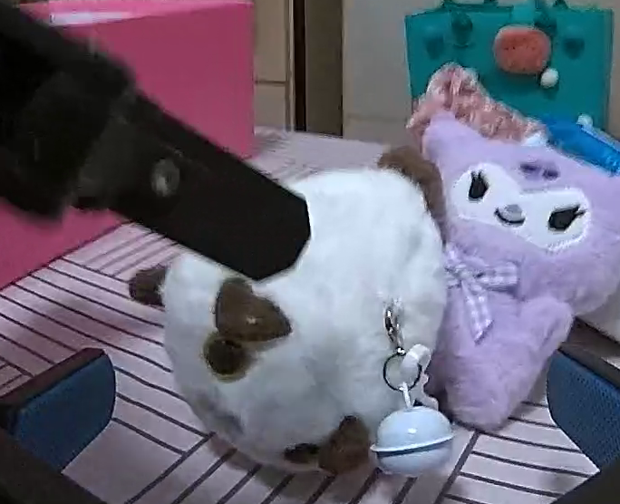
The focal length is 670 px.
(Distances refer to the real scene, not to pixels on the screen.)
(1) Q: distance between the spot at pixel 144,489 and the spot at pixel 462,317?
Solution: Roughly 10.5 centimetres
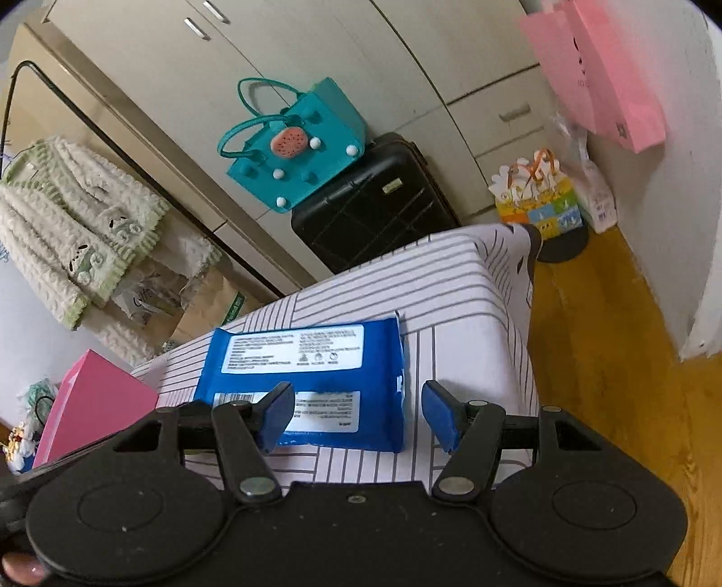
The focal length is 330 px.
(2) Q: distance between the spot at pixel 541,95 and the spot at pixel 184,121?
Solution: Roughly 103.7 centimetres
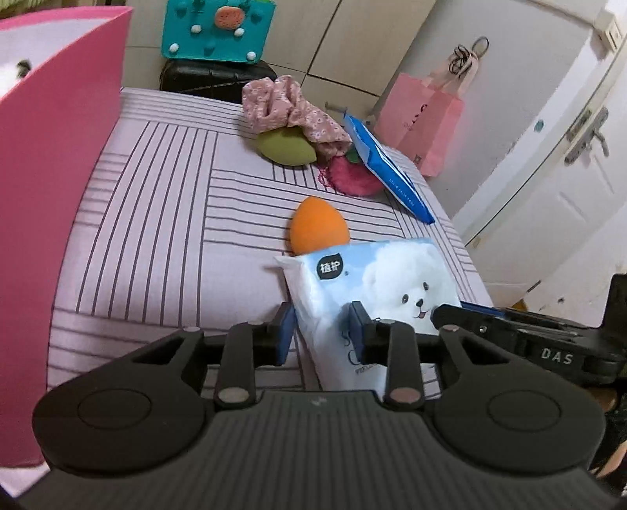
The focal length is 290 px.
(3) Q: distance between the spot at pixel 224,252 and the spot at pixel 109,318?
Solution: Roughly 8.5 centimetres
